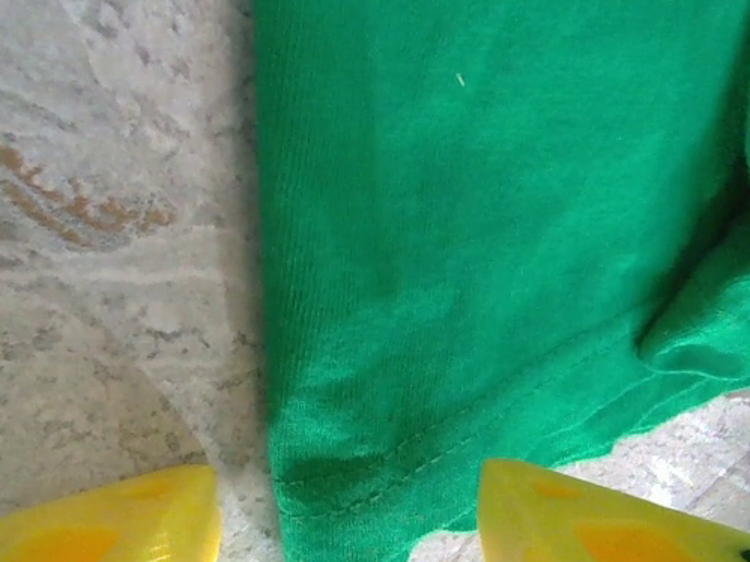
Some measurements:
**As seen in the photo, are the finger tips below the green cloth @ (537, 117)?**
yes

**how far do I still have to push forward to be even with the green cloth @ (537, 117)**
2.3 centimetres

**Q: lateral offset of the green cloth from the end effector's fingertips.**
right 2.9 centimetres

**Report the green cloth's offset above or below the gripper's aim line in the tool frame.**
up 5.4 centimetres

